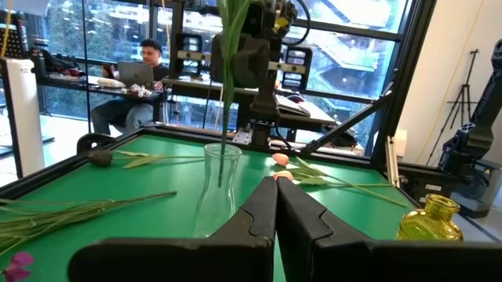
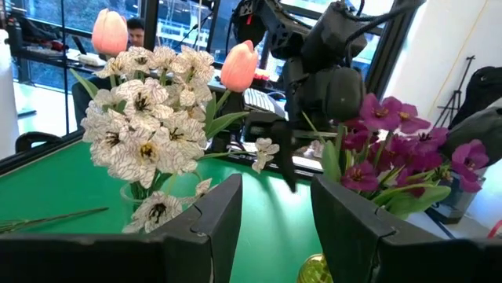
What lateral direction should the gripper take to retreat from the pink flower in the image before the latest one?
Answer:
right
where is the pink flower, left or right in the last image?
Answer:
right
